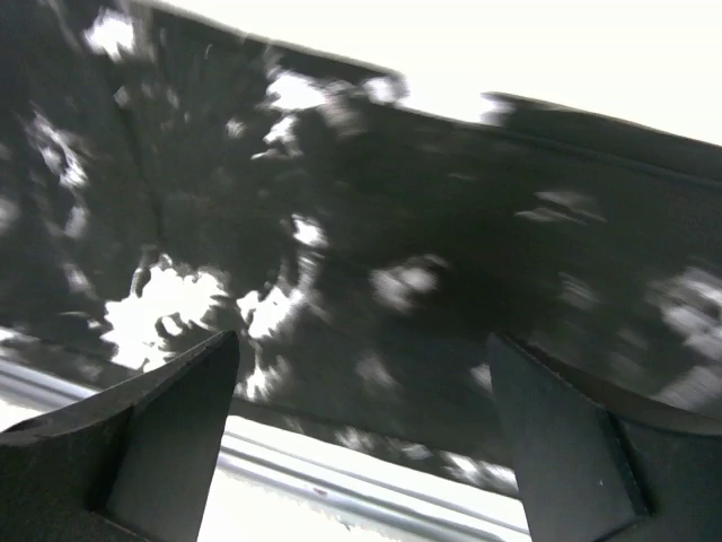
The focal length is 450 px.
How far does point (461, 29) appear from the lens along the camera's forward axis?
0.160m

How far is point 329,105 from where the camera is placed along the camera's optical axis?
18.2 cm

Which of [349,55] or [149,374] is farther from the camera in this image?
[349,55]

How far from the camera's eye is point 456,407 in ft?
0.685

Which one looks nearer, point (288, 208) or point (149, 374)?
point (149, 374)

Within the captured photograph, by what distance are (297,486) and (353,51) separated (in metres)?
0.222

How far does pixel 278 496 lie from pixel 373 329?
4.88 inches

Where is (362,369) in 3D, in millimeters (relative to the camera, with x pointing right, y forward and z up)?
(-2, 216, -47)

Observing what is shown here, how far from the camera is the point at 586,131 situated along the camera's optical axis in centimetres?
15.8

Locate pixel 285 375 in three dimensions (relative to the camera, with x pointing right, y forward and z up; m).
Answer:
(-0.042, 0.231, -0.053)

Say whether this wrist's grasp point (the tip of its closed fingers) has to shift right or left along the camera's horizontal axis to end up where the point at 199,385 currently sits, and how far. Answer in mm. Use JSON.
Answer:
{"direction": "left", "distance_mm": 41}

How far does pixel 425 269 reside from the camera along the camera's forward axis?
0.192m

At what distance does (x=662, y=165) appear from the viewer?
0.507ft

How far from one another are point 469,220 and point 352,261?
5.5 cm

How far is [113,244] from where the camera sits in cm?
24.1

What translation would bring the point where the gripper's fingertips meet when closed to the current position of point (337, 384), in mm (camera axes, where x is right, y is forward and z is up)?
(-12, 75, -32)

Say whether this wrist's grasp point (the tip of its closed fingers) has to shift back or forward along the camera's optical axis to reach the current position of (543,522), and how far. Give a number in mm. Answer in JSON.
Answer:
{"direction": "back", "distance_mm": 44}

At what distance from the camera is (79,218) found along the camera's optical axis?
9.58 inches

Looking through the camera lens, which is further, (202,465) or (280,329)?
(280,329)

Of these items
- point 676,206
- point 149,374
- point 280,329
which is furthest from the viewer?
point 280,329

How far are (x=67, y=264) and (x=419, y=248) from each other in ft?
0.684

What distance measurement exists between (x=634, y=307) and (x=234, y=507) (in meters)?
0.243

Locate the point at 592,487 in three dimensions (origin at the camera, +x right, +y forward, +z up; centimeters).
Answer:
(4.2, 8.1, -3.9)

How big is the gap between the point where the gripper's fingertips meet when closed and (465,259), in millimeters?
64

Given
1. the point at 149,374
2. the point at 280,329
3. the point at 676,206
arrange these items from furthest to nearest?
1. the point at 280,329
2. the point at 676,206
3. the point at 149,374

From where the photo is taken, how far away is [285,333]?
223mm

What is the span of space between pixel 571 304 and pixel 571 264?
0.66 inches
